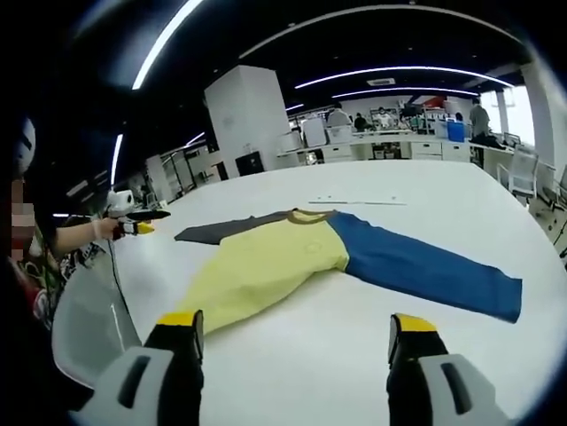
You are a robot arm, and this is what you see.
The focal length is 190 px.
Relative to the camera, the spot at pixel column 163, row 203 sits at a depth of 131.3 centimetres.
The actual distance between the spot at pixel column 296, row 152 and the spot at pixel column 163, row 231 is close to 215.7 centimetres.
From the lens, the spot at pixel column 163, row 231 is about 75.7 centimetres away.
The distance between the camera and the spot at pixel column 148, row 171 comes out to 434.6 centimetres.
The spot at pixel column 421, row 206 has a depth from the camera of 39.2 centimetres.
